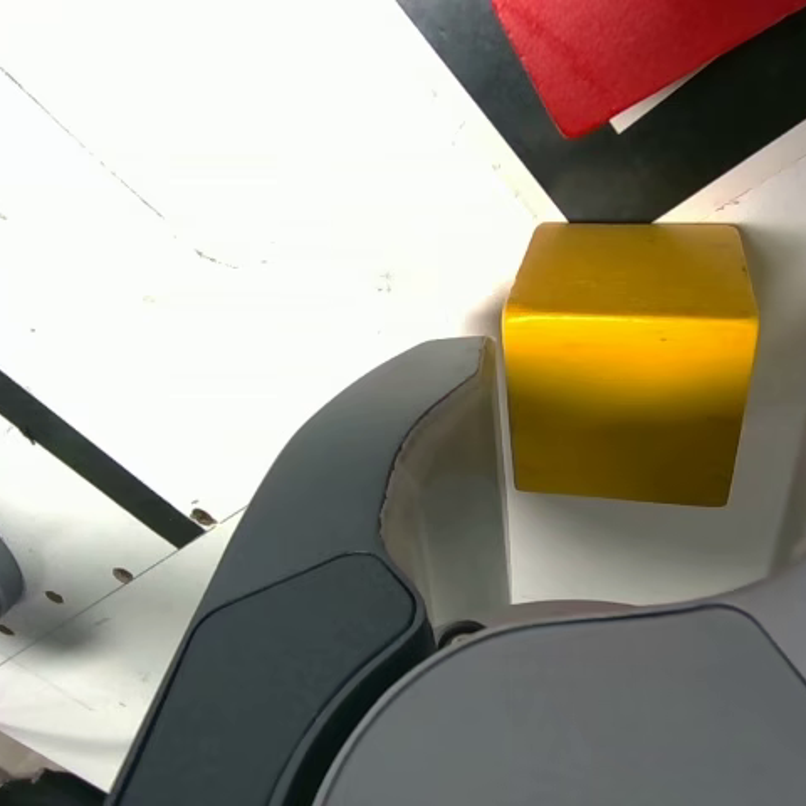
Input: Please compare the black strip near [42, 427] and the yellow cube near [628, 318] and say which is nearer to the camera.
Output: the yellow cube
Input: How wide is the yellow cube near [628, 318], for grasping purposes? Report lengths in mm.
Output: about 39 mm
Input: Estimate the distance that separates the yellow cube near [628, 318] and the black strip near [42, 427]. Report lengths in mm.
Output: about 205 mm
